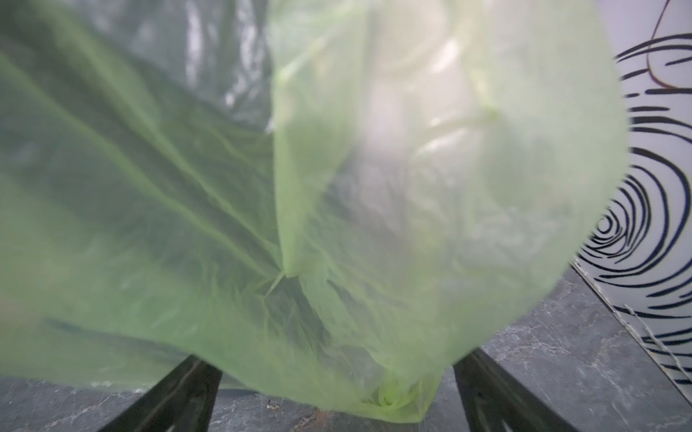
<question>From where the camera sits, does the spot at pixel (465,374) lie nearer than the spot at pixel (597,308)? (Y/N)</question>
<answer>Y</answer>
<question>distance camera the spot at pixel (500,392)</question>
<answer>7.2 cm</answer>
<question>Which one is more in the foreground, the spot at pixel (112,413) or the spot at pixel (588,259)?</question>
<answer>the spot at pixel (112,413)</answer>
<question>Distance of the spot at pixel (613,415) from the lens?</question>
<answer>16.4 cm</answer>
<question>How far is the spot at pixel (500,392) from the spot at pixel (597,308)?</question>
<answer>25.2 cm</answer>
